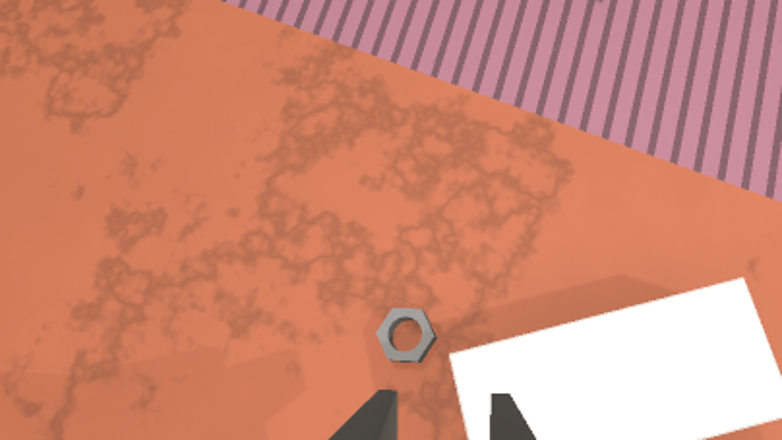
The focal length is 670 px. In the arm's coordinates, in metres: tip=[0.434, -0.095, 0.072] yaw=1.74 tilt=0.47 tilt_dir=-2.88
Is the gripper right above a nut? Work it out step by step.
Nut: pixel (390, 328)
Where the gripper would land: (462, 414)
Error right in the image ~ -0.032 m
Error up in the image ~ 0.030 m
Image right, in the arm's axes = (cos(yaw), sin(yaw)) = (cos(1.74), sin(1.74)) = (-0.168, 0.986)
Image up, in the arm's axes = (-sin(yaw), cos(yaw)) = (-0.986, -0.168)
Move = error right * image right + error up * image up = -0.032 * (-0.168, 0.986) + 0.030 * (-0.986, -0.168) = (-0.024, -0.037) m
New position = tip + move = (0.434, -0.095) + (-0.024, -0.037) = (0.410, -0.132) m
Distance to move = sqrt((-0.024)**2 + (-0.037)**2) = 0.044 m
Lined up (within 0.02 m)? 0.044 >= 0.02, so no
